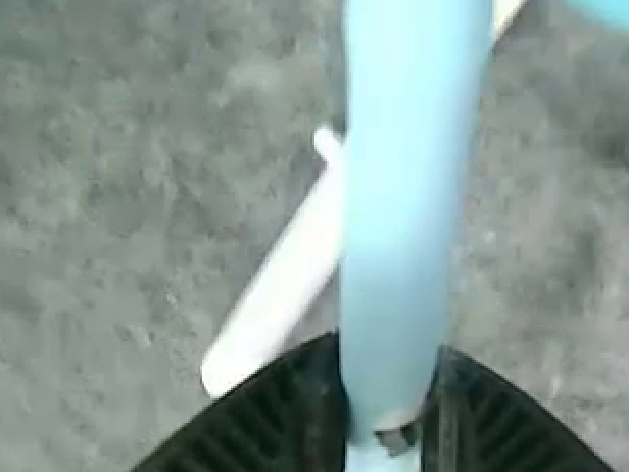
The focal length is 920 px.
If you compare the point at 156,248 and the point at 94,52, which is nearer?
the point at 94,52

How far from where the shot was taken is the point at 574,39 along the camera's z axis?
15.7 centimetres

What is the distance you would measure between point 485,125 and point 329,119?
0.095ft

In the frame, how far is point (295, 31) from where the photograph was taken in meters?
0.164

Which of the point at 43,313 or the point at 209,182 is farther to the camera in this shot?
the point at 43,313

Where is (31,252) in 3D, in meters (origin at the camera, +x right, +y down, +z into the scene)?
(-0.059, 0.003, 0.204)

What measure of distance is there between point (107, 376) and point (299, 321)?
0.167 ft

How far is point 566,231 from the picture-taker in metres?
0.182

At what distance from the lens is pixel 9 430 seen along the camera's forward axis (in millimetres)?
240

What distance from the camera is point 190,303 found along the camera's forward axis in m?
0.207

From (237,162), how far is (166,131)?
14 millimetres

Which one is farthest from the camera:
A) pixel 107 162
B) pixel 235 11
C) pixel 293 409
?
pixel 107 162

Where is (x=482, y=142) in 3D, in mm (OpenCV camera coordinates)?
(32, -18, 172)

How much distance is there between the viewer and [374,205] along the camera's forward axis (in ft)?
0.354

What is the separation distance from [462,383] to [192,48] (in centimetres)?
8.3

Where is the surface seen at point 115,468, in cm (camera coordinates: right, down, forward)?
(-5.0, 5.9, 24.4)

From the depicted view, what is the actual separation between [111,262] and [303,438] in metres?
0.098

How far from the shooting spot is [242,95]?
174 mm

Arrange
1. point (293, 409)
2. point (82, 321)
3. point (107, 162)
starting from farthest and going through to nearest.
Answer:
point (82, 321)
point (107, 162)
point (293, 409)

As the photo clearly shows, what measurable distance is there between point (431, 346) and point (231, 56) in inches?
2.95

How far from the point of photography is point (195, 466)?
0.104 meters

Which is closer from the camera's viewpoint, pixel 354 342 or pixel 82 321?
pixel 354 342

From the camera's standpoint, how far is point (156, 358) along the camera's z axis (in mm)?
218
